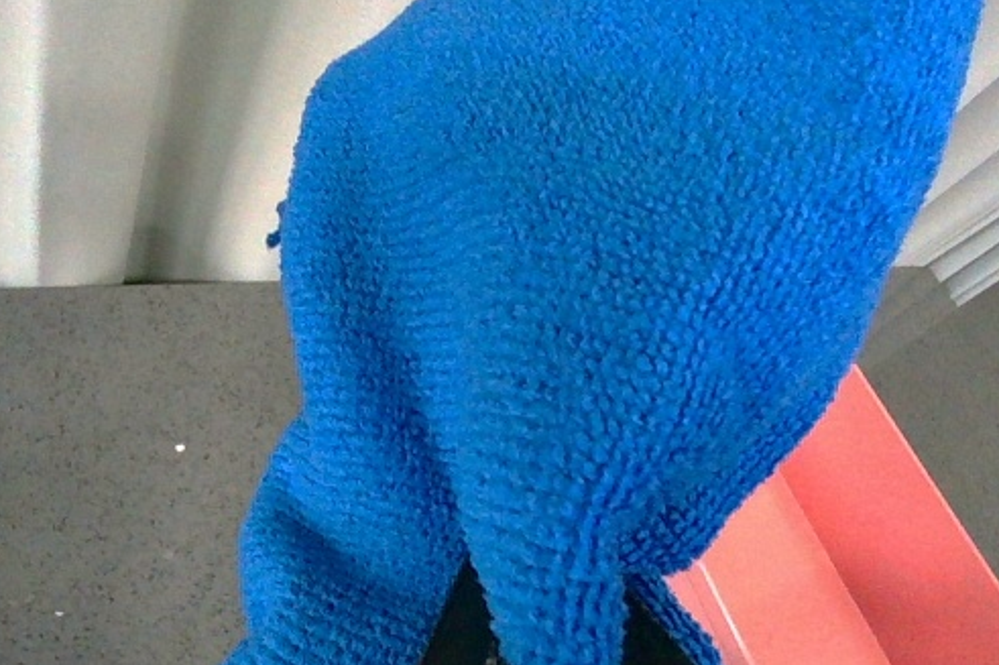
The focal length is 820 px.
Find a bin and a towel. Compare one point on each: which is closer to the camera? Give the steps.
Bin: at (892, 643), depth ≈ 58.0 cm
Towel: at (631, 299), depth ≈ 8.6 cm
Comparison: 8.6 < 58.0
Answer: towel
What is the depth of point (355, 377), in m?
0.12
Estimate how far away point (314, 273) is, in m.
0.12
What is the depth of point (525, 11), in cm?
13.5
